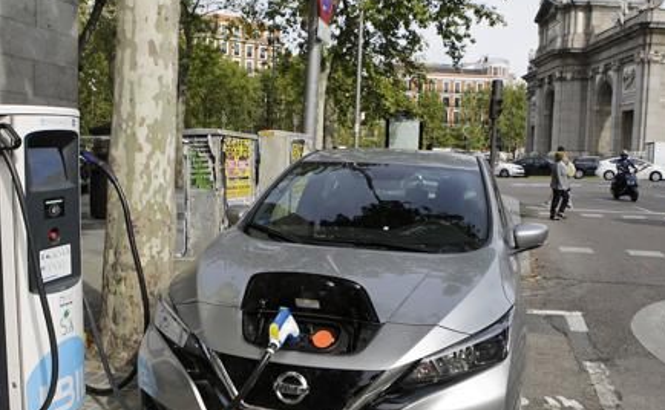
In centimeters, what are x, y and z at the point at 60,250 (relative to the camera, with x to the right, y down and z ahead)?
(-132, 22, 334)

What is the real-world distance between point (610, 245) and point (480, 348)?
944cm

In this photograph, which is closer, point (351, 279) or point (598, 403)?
point (351, 279)

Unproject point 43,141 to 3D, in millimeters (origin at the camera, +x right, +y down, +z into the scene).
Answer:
(-1366, -301, 3249)

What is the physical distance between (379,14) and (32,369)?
64.0 ft

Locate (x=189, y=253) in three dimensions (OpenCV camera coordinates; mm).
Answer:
(-1672, 564, 7975)

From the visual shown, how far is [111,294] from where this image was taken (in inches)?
171

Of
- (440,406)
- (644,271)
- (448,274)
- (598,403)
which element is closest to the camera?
(440,406)

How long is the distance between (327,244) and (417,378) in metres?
1.16

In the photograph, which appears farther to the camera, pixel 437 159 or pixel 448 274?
pixel 437 159

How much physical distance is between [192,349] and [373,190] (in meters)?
1.76

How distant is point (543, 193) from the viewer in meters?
26.2

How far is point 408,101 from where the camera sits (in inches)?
1183

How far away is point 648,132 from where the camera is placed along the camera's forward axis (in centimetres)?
5334

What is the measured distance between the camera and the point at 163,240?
443 centimetres

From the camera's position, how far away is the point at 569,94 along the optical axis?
222 feet

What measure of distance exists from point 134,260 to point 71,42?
6443mm

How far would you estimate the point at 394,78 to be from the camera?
98.5 feet

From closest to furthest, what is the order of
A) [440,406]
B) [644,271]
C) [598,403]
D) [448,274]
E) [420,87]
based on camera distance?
[440,406]
[448,274]
[598,403]
[644,271]
[420,87]

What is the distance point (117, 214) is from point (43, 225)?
3.48ft

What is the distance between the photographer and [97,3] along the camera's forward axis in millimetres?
16664

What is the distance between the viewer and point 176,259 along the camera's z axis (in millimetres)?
7870

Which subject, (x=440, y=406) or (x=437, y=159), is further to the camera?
(x=437, y=159)
